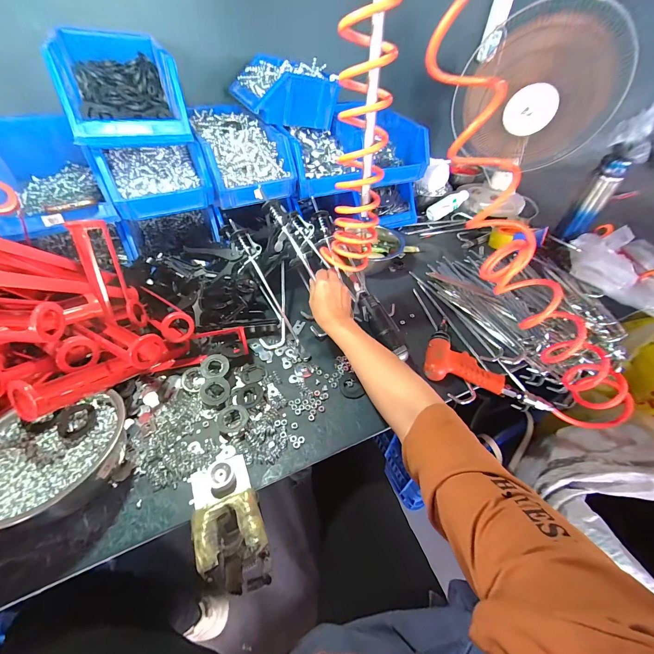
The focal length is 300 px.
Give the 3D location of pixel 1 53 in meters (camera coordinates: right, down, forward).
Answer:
(-0.733, -0.617, 0.674)

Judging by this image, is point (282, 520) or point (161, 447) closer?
point (161, 447)

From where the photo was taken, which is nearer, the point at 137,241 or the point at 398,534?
the point at 398,534

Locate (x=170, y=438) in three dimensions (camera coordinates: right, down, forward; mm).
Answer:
(-244, 174, 466)

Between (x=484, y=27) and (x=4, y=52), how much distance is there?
1.454 m

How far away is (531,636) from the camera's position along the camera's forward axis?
0.171 meters

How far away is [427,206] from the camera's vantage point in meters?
1.115

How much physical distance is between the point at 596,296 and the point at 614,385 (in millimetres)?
336

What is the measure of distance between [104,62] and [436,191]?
977 mm

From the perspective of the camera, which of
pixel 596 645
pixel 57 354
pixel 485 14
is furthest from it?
pixel 485 14

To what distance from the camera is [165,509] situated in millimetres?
403

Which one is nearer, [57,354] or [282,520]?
[57,354]

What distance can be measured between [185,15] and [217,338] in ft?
2.794

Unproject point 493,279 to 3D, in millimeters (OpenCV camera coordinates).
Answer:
(264, -75, 474)

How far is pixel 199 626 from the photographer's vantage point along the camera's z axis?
2.179 ft

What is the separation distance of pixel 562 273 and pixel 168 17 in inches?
49.56

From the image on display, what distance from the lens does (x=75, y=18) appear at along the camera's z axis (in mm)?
703

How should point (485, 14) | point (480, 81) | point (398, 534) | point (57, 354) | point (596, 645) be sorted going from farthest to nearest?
point (485, 14)
point (398, 534)
point (57, 354)
point (480, 81)
point (596, 645)

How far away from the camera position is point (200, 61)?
833 millimetres

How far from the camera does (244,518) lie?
0.373 m

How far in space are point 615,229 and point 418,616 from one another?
1.327m

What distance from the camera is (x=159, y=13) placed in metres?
0.756

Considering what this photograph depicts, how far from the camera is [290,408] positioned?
0.511 m
